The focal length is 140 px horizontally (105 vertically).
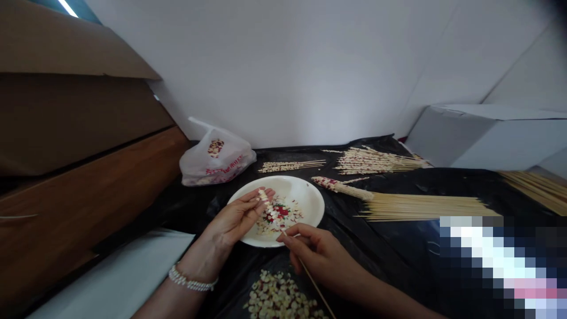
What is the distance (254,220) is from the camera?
0.254m

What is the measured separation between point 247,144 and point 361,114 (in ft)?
1.542

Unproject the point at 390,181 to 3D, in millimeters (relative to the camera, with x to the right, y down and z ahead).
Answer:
(290, 73, 392)

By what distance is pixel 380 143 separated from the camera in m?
0.605

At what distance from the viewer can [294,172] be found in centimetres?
49.8

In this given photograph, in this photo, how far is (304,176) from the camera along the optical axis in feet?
1.557

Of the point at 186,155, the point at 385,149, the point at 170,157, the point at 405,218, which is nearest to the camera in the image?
the point at 405,218

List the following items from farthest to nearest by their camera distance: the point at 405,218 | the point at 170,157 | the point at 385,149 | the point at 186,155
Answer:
the point at 385,149 → the point at 170,157 → the point at 186,155 → the point at 405,218

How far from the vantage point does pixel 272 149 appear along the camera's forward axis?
65.8cm

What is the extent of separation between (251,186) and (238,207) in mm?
125

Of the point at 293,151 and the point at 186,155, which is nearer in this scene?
the point at 186,155

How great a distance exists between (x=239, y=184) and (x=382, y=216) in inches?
16.81

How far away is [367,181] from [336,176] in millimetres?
94

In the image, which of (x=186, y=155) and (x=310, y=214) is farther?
(x=186, y=155)

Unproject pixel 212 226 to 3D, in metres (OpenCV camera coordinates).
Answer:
(-0.118, 0.134, 0.214)

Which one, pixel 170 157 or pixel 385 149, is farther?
pixel 385 149

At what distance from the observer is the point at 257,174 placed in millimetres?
511

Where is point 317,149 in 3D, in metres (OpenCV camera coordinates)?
(0.133, -0.073, 0.638)

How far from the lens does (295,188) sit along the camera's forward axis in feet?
1.251

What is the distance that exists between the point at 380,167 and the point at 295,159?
30.1 centimetres

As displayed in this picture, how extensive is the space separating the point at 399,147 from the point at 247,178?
617mm

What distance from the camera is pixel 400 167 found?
1.524 feet

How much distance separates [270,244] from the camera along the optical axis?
9.38 inches
